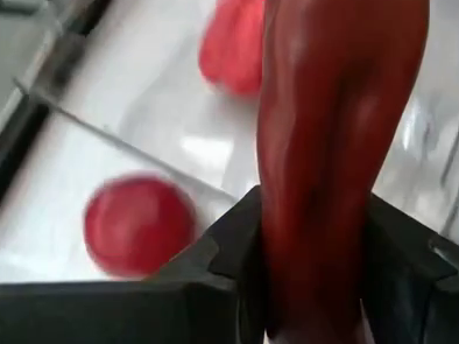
In this shot, the vertical image direction of the long dark red pepper near (341,102) with respect to the round red fruit near (138,223) is up.
the depth move for the long dark red pepper near (341,102) to reach the round red fruit near (138,223), relative to the camera, is farther
To reach the long dark red pepper near (341,102), the round red fruit near (138,223) would have to move horizontally in the image, toward the right.
